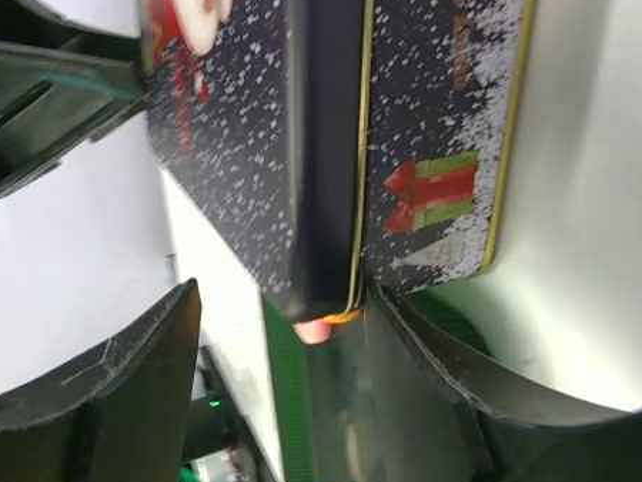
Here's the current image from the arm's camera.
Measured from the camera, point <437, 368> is 3.5 inches away.
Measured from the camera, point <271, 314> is 13.0 inches away.
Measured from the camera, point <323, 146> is 4.8 inches away.
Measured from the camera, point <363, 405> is 10.9 inches away.
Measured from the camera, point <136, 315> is 34.6 inches away.
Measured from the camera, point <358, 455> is 11.7 inches away.
